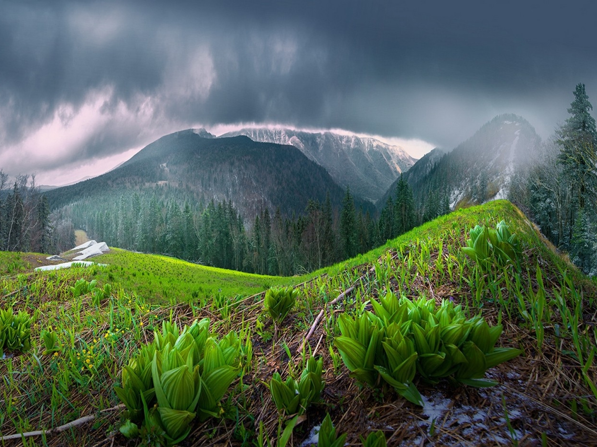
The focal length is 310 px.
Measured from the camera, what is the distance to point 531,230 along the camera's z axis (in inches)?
290

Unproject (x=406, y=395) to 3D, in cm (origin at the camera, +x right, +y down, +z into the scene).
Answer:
(49, 79, 142)

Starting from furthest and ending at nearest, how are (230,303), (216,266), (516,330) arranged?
(216,266) → (230,303) → (516,330)

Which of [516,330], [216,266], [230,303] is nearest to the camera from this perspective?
[516,330]

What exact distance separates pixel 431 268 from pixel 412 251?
1.66ft

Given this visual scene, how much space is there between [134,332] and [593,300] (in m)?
3.84

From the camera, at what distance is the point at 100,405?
6.04ft

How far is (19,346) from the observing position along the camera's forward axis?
294cm

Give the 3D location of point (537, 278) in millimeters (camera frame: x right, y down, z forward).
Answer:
(1707, 399, 2243)

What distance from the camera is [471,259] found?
2901 millimetres

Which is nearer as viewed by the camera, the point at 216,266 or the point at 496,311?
the point at 496,311

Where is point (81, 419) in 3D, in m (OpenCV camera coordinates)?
(-1.24, 1.12, 1.72)

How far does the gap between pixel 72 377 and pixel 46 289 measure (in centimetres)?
351

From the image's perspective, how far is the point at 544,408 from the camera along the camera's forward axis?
144 cm

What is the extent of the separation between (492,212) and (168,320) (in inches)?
254

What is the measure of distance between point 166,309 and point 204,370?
6.15 feet

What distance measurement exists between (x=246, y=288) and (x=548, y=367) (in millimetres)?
7390

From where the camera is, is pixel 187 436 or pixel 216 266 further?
pixel 216 266

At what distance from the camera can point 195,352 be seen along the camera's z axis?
1.71m

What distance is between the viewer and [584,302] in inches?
95.2

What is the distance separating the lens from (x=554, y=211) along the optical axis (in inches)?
1659

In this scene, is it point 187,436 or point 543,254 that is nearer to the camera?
point 187,436

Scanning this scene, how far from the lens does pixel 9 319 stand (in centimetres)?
308
